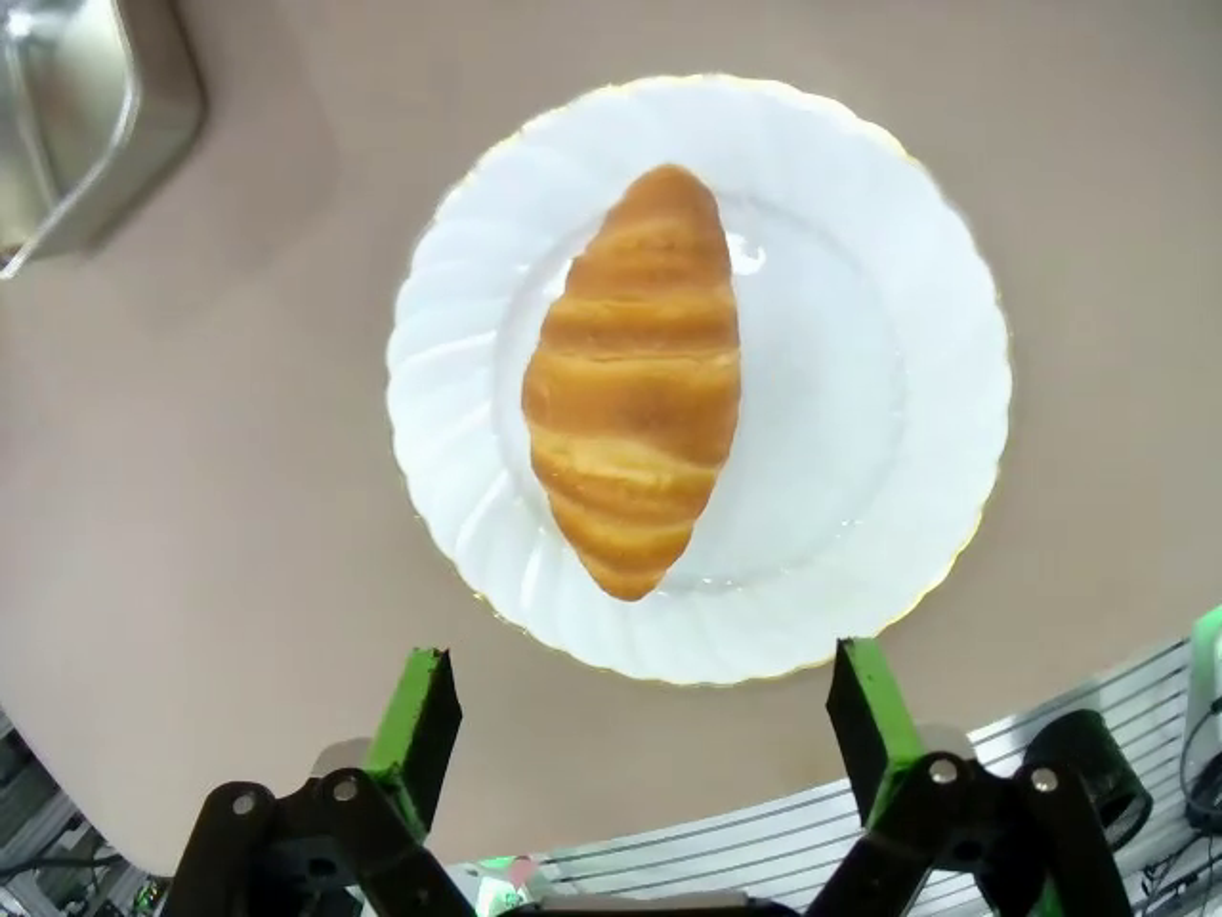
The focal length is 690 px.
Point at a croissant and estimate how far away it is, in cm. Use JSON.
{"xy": [631, 386], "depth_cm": 19.5}
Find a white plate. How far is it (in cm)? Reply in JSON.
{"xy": [860, 476], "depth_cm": 23.7}
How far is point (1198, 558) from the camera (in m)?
0.24
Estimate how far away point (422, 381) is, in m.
0.24
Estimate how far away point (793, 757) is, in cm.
29.5
